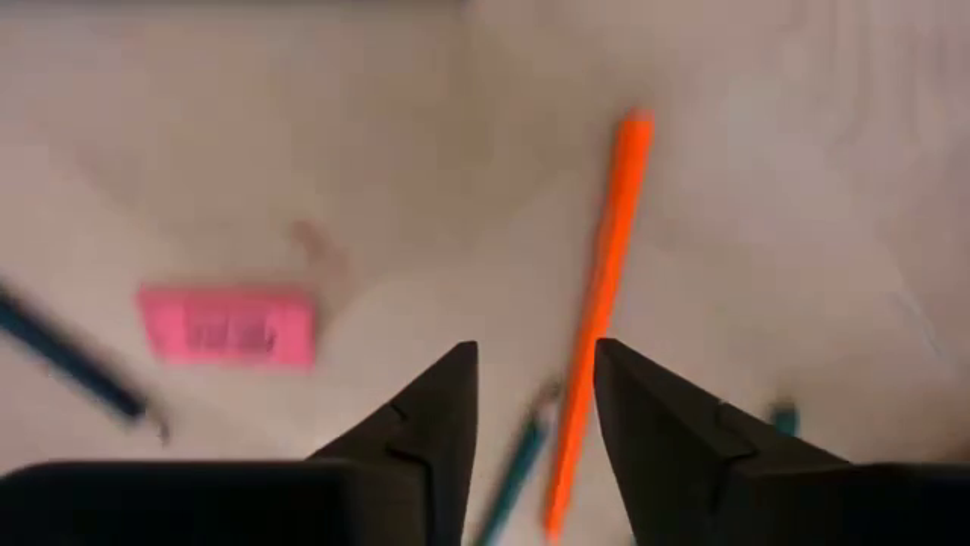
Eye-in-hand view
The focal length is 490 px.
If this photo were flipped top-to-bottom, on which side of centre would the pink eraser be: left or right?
left

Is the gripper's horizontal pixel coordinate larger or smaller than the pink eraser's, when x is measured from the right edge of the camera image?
smaller

